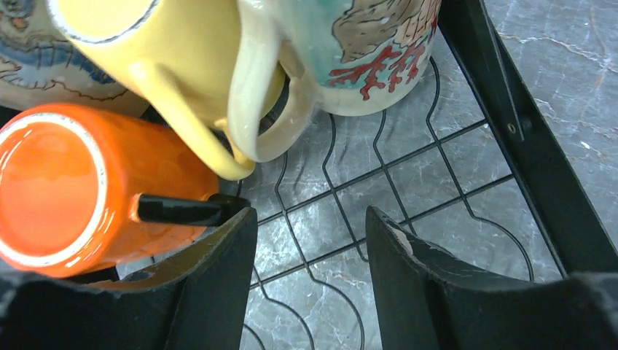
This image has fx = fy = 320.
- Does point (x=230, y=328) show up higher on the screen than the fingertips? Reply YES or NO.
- NO.
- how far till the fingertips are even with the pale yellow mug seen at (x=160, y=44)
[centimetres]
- 3.6 centimetres.
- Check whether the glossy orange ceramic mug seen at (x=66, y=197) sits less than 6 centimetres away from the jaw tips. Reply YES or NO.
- NO.
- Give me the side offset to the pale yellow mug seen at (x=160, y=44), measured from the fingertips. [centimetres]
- 5.7 centimetres to the left.
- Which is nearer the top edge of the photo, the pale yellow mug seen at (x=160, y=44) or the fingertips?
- The pale yellow mug seen at (x=160, y=44).
